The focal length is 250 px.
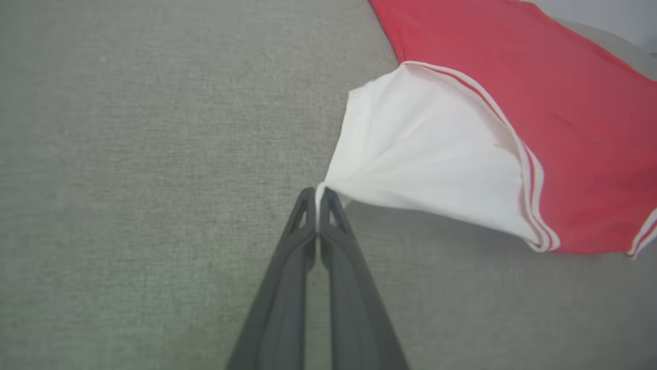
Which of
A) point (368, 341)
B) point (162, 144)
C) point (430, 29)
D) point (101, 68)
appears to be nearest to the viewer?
point (368, 341)

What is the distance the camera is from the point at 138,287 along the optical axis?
0.391ft

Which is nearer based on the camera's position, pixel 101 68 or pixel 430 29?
pixel 101 68

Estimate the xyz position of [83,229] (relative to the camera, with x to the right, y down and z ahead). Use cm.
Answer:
(-12.6, 2.7, 12.5)

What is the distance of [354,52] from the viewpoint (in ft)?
0.72

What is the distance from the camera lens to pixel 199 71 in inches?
7.24

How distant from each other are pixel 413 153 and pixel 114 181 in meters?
0.18

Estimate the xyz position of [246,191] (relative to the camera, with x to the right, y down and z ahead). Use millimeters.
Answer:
(-47, 8, 146)

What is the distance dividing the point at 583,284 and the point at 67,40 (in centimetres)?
42.4

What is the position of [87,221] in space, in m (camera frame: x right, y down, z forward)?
(-0.126, 0.023, 0.127)

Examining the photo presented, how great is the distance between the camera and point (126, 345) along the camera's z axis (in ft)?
0.36

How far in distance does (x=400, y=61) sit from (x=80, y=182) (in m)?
0.25

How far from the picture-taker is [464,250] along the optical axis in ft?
0.51

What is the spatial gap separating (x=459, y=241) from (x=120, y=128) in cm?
22.3

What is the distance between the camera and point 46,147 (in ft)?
0.46

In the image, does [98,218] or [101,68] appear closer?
[98,218]

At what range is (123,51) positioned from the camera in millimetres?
187

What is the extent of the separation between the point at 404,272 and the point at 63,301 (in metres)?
0.17

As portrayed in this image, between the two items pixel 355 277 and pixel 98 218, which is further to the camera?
pixel 98 218

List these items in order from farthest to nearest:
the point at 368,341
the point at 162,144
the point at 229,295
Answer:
1. the point at 162,144
2. the point at 229,295
3. the point at 368,341

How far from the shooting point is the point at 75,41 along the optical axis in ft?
0.62

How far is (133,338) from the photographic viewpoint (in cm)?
11.1

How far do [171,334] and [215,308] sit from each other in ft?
0.07
